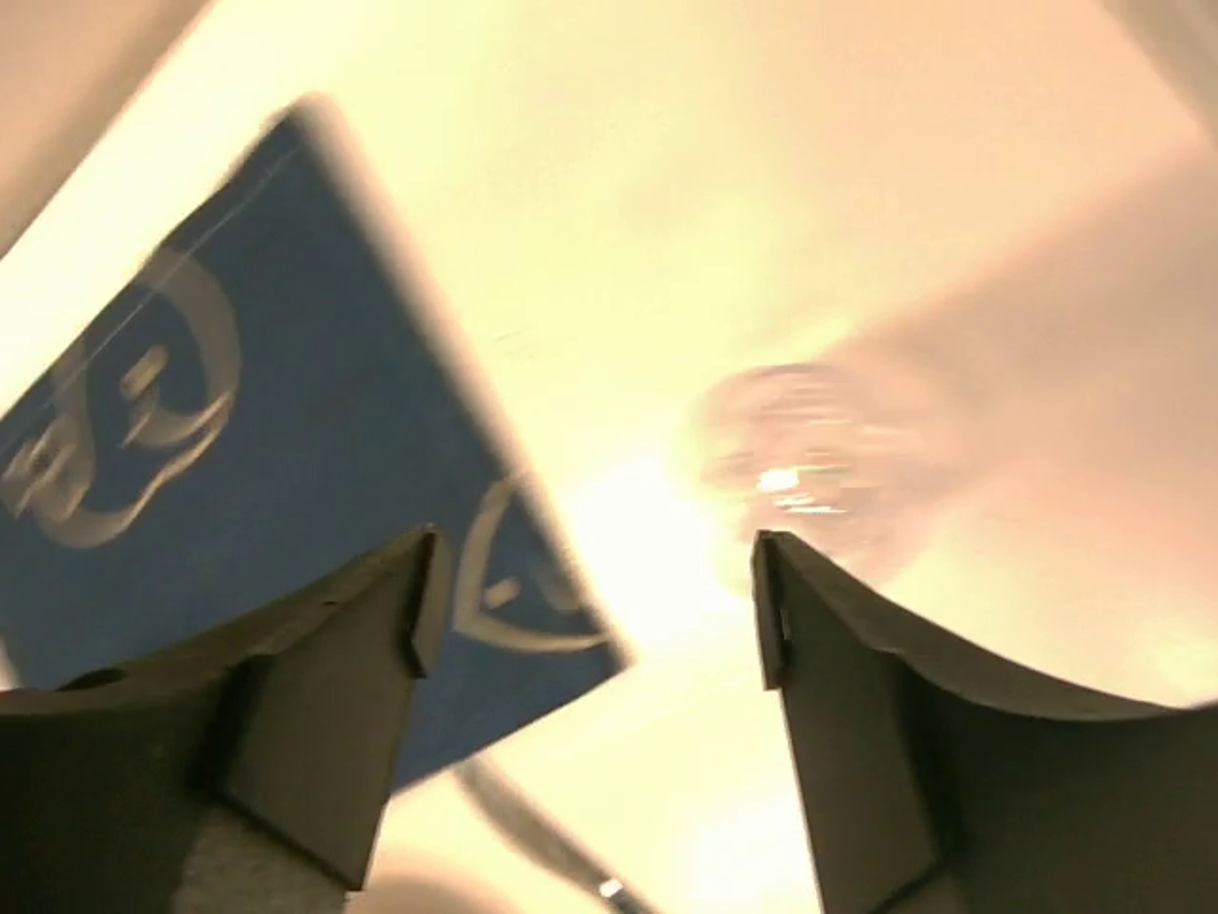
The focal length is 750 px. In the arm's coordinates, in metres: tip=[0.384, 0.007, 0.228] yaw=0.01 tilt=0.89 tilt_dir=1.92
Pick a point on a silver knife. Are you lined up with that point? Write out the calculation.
Silver knife: at (514, 817)
Where the gripper would land if lowered vertically: (791, 473)
Offset right in the image ~ -0.147 m
Offset up in the image ~ -0.196 m
Image right, in the arm's axes = (cos(yaw), sin(yaw)) = (cos(0.01), sin(0.01)) = (1.000, 0.010)
Image up, in the arm's axes = (-sin(yaw), cos(yaw)) = (-0.010, 1.000)
Move = offset right * image right + offset up * image up = -0.147 * (1.000, 0.010) + (-0.196) * (-0.010, 1.000) = (-0.145, -0.197) m
New position = tip + move = (0.384, 0.007) + (-0.145, -0.197) = (0.239, -0.190) m
Length of the move = sqrt((-0.145)**2 + (-0.197)**2) = 0.245 m
Lined up (within 0.02 m)? 0.245 >= 0.02, so no
